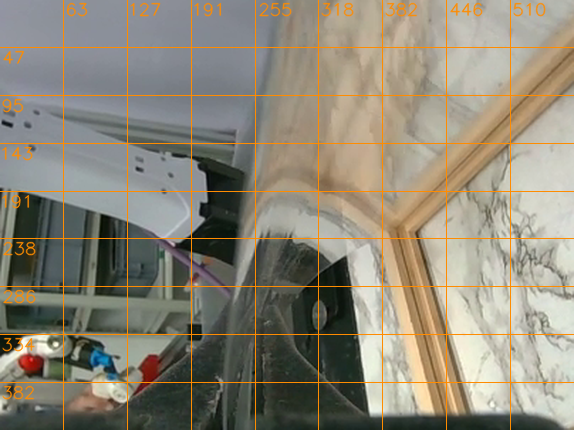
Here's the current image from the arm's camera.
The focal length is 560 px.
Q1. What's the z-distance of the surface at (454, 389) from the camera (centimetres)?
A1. ~36.1 cm

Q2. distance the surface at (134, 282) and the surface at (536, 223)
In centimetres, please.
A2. ~212.2 cm

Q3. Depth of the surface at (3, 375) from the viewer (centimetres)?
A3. ~100.0 cm

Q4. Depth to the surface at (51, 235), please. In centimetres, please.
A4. ~218.2 cm

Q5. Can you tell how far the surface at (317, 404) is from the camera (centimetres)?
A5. ~7.9 cm

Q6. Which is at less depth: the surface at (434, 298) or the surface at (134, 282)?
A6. the surface at (434, 298)

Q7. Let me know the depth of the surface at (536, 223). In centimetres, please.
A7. ~32.7 cm

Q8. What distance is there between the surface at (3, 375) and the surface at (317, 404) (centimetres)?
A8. ~109.3 cm

